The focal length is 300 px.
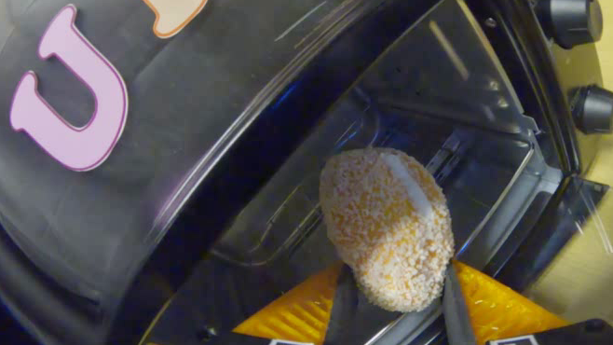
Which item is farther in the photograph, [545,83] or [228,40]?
[228,40]

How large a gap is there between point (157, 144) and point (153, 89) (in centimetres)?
12.1

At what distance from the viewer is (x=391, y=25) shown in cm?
7.6

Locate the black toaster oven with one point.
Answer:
(319, 78)

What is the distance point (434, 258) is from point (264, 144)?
0.286 feet

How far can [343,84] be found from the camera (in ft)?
0.256

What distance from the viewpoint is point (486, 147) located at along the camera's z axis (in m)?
0.184

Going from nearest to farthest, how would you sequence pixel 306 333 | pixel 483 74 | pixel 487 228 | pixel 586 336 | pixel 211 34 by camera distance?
pixel 586 336 → pixel 306 333 → pixel 483 74 → pixel 487 228 → pixel 211 34

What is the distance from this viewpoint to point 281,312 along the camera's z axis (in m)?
0.101

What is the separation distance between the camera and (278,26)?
53.1cm

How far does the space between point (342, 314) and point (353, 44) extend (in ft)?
0.326

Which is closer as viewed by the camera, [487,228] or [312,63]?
[312,63]

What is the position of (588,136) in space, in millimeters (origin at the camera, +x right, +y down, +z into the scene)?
(173, -23, 130)

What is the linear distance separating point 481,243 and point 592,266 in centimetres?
8.6

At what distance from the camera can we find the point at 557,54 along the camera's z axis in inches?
3.70

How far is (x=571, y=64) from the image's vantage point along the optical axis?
10.0 centimetres

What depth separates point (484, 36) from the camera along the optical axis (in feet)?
0.339

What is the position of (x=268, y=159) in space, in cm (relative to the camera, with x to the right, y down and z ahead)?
(-1.0, -0.4, 7.9)
